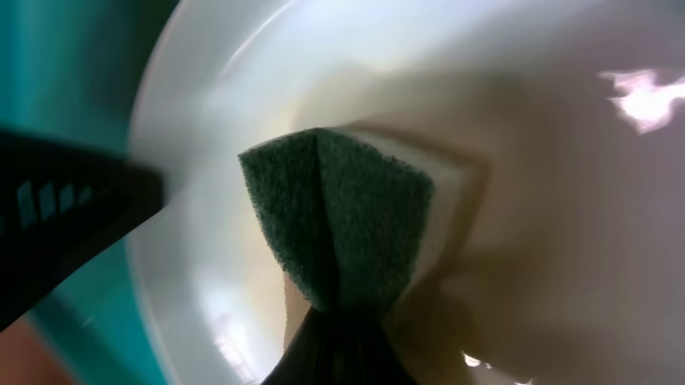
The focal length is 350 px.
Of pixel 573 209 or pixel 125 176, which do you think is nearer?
pixel 573 209

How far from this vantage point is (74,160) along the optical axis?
0.348 ft

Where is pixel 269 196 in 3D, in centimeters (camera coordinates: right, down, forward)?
(-1.8, 0.1, 9.0)

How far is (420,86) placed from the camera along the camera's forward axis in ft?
0.31

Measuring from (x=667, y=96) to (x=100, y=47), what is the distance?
0.643 feet

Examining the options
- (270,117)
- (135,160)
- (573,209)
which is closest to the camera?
(573,209)

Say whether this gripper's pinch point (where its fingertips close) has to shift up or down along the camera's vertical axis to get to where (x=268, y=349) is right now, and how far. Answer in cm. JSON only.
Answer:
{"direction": "down", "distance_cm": 2.5}

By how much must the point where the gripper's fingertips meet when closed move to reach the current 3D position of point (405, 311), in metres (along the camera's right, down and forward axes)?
(0.020, 0.001, 0.010)

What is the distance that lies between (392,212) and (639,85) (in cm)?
5.9

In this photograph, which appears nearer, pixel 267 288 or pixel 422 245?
pixel 422 245

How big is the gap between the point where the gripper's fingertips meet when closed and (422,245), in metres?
0.03

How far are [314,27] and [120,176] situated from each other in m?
0.08

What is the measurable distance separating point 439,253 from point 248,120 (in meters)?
0.08

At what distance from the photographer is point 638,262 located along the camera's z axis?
78 mm

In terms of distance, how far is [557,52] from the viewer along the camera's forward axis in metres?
0.08

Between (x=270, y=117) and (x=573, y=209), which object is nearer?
(x=573, y=209)

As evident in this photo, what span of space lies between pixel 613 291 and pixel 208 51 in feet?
0.46

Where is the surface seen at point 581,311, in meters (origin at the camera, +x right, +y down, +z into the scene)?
(0.060, 0.030, 0.085)

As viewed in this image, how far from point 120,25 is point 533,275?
6.98 inches

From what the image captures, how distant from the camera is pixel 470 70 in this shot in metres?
0.09

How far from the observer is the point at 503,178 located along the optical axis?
89mm

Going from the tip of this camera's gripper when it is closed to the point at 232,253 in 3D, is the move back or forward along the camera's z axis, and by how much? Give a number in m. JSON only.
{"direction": "forward", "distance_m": 0.037}

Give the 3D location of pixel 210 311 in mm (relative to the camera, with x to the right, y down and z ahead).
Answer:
(-52, 49, 139)

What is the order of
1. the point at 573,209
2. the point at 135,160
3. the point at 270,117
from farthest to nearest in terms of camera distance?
the point at 135,160, the point at 270,117, the point at 573,209

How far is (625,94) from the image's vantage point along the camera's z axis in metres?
0.07

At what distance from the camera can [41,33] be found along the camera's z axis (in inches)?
6.62

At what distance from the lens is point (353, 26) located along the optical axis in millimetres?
100
